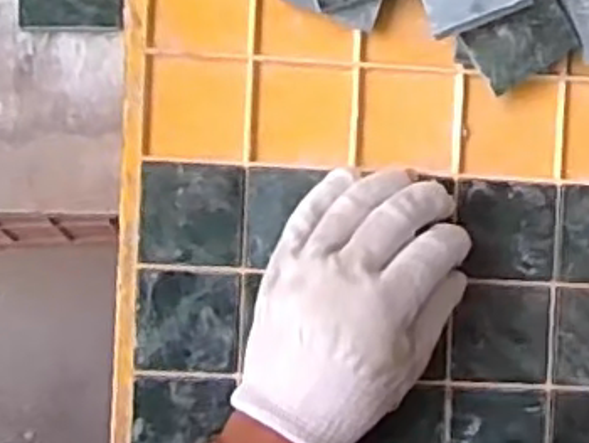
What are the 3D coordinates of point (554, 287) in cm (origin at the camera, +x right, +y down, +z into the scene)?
(13.0, 3.3, 46.3)

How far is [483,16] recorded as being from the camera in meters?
0.446

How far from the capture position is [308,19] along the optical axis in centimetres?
48.0

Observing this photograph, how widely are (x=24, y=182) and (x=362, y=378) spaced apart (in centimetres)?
19.8

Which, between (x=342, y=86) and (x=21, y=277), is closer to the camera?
(x=342, y=86)

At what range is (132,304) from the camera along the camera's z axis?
1.549 ft

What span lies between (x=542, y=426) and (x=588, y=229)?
0.102 metres

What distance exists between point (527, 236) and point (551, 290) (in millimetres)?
30

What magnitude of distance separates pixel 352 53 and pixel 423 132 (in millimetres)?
53

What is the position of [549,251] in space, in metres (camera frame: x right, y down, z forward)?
(0.128, 0.015, 0.465)

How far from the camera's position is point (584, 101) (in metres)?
0.471

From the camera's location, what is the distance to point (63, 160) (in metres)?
0.487

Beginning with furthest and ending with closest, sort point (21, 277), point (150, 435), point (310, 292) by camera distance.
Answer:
point (21, 277) > point (150, 435) > point (310, 292)

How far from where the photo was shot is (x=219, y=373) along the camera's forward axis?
466 millimetres

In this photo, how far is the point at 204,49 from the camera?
0.482 metres

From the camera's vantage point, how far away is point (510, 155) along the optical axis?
47.0cm

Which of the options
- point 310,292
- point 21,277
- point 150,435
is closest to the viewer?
point 310,292

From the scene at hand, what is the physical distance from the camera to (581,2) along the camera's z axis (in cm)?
45.6

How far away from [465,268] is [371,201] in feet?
0.202

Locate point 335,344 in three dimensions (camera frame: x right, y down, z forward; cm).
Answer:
(1.8, 5.4, 41.2)

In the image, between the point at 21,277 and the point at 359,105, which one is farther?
the point at 21,277

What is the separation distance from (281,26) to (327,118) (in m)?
0.051

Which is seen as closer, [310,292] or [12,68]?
[310,292]
